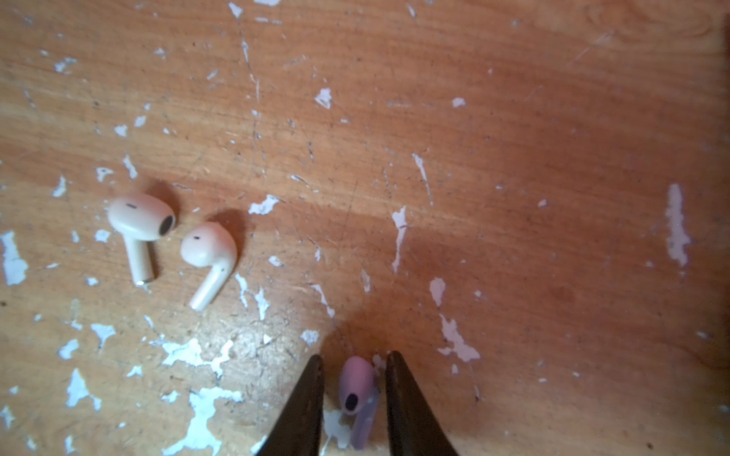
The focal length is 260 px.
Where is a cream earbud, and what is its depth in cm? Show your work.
Position in the image: (140, 216)
Opposite edges: (125, 243), (174, 224)
Size in the image = √((174 - 125)² + (243 - 224)²) = 53 px
Physical size ≈ 1.9 cm
Depth = focal length · physical size / size in the image = 260 · 1.9 / 53 = 9.3 cm
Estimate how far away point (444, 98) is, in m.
0.097
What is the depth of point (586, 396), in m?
0.097
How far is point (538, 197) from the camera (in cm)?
9.6
